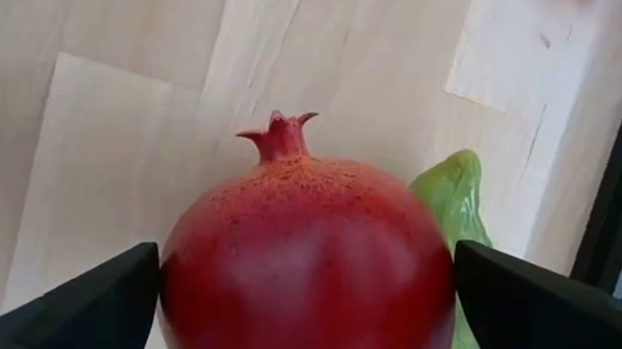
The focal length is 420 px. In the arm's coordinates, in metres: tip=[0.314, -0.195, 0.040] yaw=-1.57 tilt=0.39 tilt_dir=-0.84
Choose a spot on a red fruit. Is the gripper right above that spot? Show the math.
Red fruit: at (308, 295)
Going straight down, the gripper lands at: (300, 270)
Offset right in the image ≈ -0.008 m
Offset up in the image ≈ 0.001 m
Image right, in the arm's axes = (cos(yaw), sin(yaw)) = (cos(-1.57), sin(-1.57)) = (0.001, -1.000)
Image up, in the arm's axes = (-sin(yaw), cos(yaw)) = (1.000, 0.001)
Move = offset right * image right + offset up * image up = -0.008 * (0.001, -1.000) + 0.001 * (1.000, 0.001) = (0.001, 0.008) m
New position = tip + move = (0.314, -0.195) + (0.001, 0.008) = (0.315, -0.187) m
Distance to move = sqrt(0.001^2 + 0.008^2) = 0.008 m
Lined up (within 0.02 m)? 0.008 < 0.02, so yes
